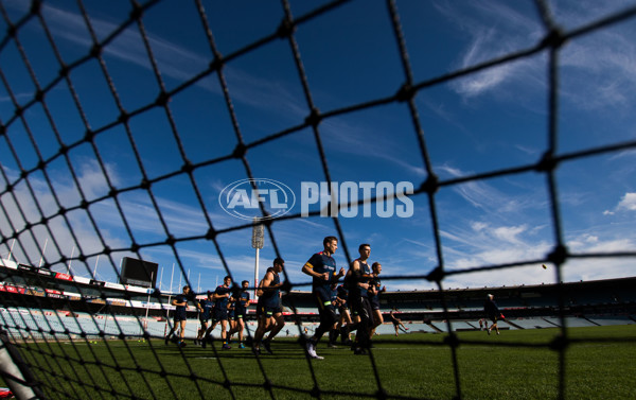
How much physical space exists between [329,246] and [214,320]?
4.21m

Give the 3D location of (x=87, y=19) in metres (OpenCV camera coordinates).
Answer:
(-1.44, -1.13, 2.17)

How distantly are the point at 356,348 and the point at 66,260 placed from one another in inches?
167

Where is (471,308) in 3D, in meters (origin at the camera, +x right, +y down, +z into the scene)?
(16.75, 11.82, 37.97)

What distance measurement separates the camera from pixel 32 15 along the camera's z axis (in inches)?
92.8

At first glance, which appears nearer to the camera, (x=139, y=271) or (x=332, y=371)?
(x=332, y=371)

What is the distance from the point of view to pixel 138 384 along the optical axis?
3.42 meters

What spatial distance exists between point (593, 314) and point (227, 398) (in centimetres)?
4018

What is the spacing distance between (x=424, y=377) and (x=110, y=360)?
199 inches

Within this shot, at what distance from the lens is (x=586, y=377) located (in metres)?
3.28

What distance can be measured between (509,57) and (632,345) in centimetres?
765

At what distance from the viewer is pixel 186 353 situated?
637 cm

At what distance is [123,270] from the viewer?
24.6m

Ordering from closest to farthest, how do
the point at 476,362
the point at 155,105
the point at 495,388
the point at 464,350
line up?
the point at 155,105 < the point at 495,388 < the point at 476,362 < the point at 464,350

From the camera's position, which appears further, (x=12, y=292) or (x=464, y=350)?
(x=12, y=292)

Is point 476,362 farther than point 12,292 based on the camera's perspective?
No

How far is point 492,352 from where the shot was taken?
5578 millimetres

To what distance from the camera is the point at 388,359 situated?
5.03 meters

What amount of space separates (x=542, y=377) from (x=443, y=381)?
97 cm

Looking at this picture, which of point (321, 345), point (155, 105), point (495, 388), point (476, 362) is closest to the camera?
point (155, 105)

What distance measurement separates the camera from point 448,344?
4.51ft

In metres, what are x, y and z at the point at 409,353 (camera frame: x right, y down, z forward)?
(1.51, 2.52, 5.70)

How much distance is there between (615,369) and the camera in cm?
361
